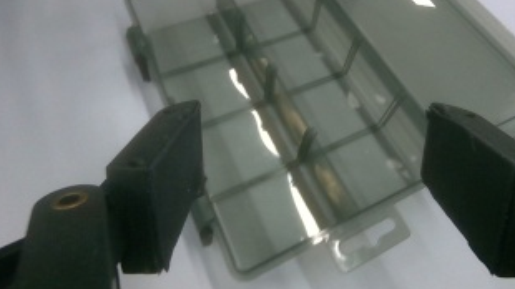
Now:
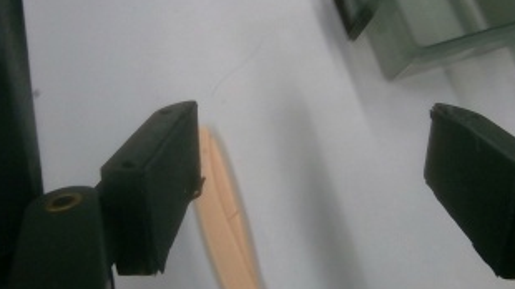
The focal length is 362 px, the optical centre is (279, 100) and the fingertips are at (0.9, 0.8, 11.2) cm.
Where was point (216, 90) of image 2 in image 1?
out of view
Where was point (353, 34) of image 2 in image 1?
[205, 241]
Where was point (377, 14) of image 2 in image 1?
[215, 231]
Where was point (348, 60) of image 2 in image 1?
[207, 265]
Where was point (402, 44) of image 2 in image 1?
[231, 265]
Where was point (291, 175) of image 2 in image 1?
out of view
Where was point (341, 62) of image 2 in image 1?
[201, 268]
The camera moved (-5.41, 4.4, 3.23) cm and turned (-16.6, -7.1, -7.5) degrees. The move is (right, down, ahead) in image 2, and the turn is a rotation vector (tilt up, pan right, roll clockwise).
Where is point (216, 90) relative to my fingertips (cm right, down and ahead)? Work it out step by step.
Match in image 1: out of view, so can't triangulate
Estimated depth ≈ 17.1 cm
Right of the camera = (x − centre x) × depth / focal length = (216 − 279) × 17.1 / 362 = -3.0 cm
Down from the camera = (y − centre y) × depth / focal length = (90 − 100) × 17.1 / 362 = -0.5 cm
From the fingertips = (right, down, depth) − fingertips = (-3.0, -0.5, 17.1) − (0.9, 0.8, 11.2) = (-3.9, -1.3, 5.9) cm
Between the fingers? no
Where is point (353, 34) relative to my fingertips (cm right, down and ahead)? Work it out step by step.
Match in image 1: (205, 241)
Lens distortion: small
Corrected for the turn = (205, 241) rotated by (16.6, 7.1, 7.5) degrees = (244, 121)
Parallax in x = 244 − 353 = -109 px
Pixels from centre = 244 − 279 = -35 px
Depth = (focal length × move right − pixels from centre × move ahead) / parallax = (362 × (-5.41) − (-35) × 3.23) / (-109) = (-1958.42 − (-113.05)) / (-109) = -1845.37 / (-109) = 16.9 cm
Right of the camera = (x − centre x) × depth / focal length = (353 − 279) × 16.9 / 362 = 3.5 cm
Down from the camera = (y − centre y) × depth / focal length = (34 − 100) × 16.9 / 362 = -3.1 cm
From the fingertips = (right, down, depth) − fingertips = (3.5, -3.1, 16.9) − (0.9, 0.8, 11.2) = (2.6, -3.9, 5.7) cm
Between the fingers? no
